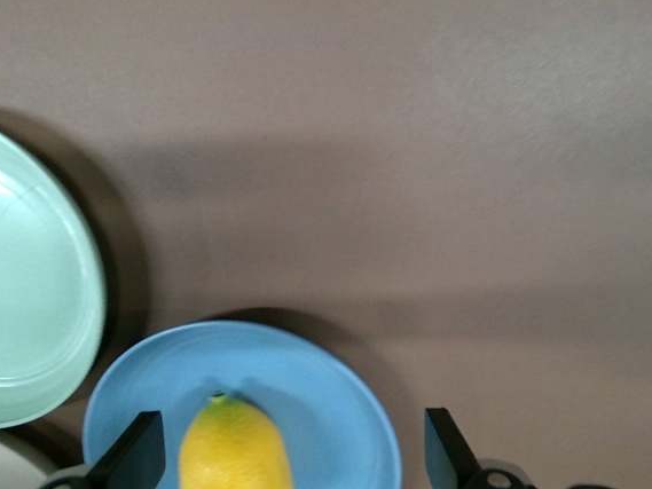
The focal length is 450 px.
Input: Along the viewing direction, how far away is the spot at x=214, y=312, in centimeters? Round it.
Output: 27 centimeters
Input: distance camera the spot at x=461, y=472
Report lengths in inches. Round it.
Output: 4 inches
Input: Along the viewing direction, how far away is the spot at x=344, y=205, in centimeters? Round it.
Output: 25 centimeters
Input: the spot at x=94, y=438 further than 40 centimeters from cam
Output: No
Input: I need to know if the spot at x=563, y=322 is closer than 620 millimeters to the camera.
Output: Yes
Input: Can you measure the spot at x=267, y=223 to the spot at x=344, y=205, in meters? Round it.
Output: 0.05 meters
